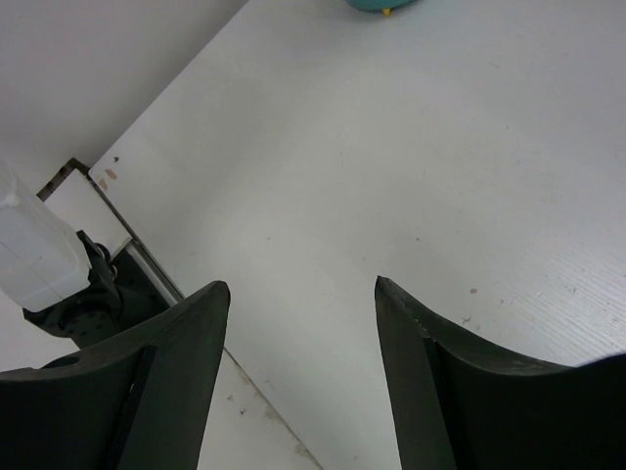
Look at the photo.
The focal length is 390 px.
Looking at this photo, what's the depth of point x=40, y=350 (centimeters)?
49.0
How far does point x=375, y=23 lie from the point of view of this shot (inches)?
19.6
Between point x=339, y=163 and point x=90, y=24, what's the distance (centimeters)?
39.3
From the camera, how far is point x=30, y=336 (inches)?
19.9
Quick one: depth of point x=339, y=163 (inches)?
17.4
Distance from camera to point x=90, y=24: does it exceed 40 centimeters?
Yes.
